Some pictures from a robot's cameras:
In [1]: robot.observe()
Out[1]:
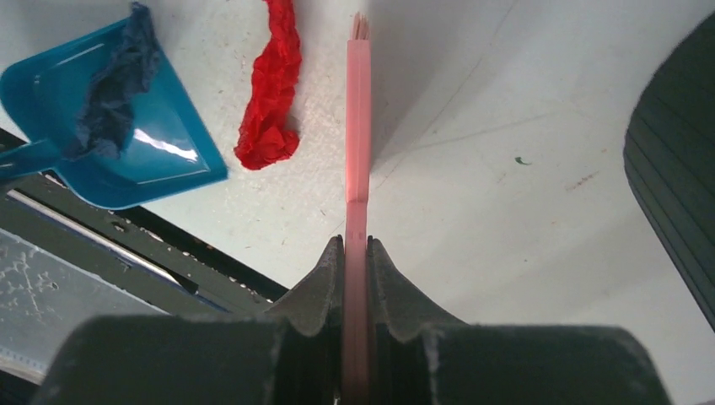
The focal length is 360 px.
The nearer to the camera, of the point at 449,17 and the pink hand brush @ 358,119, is the pink hand brush @ 358,119.
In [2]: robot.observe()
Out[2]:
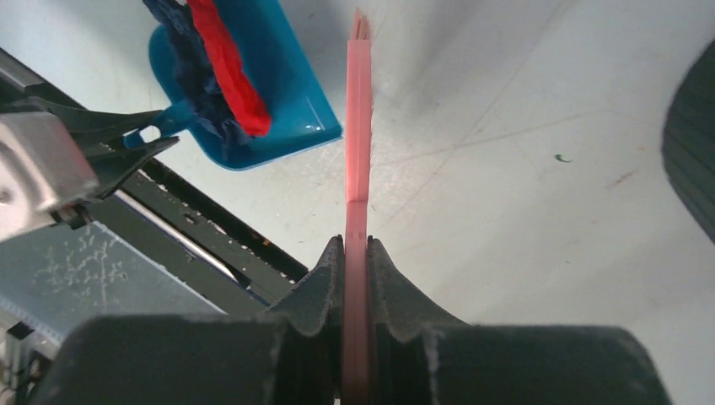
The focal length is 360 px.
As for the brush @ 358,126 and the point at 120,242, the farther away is the point at 120,242.
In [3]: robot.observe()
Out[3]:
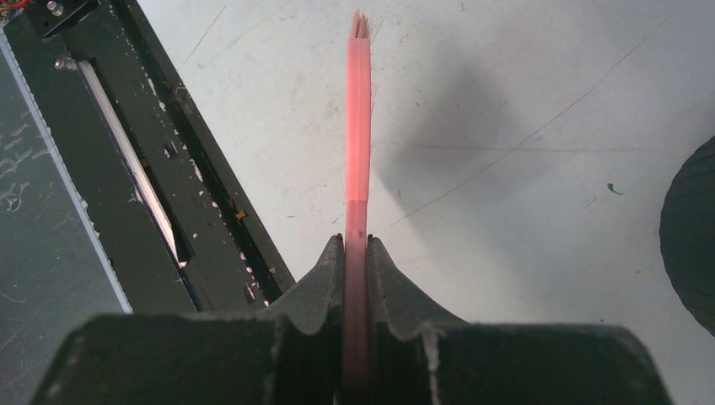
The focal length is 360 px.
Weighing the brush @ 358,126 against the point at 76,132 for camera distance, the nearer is the brush @ 358,126.
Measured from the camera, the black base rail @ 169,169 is 34 centimetres away.
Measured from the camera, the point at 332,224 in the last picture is 31 centimetres away.
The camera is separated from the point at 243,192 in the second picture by 38 centimetres.
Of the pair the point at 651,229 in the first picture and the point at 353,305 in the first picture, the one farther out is the point at 651,229 in the first picture.
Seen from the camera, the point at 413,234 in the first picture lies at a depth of 31 centimetres.
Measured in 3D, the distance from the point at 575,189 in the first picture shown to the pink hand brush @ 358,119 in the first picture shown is 20 centimetres.
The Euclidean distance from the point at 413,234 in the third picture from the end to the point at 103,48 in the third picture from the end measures 27 centimetres.
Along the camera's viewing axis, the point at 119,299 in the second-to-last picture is 53 centimetres out.
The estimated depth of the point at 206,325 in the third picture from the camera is 3 centimetres.
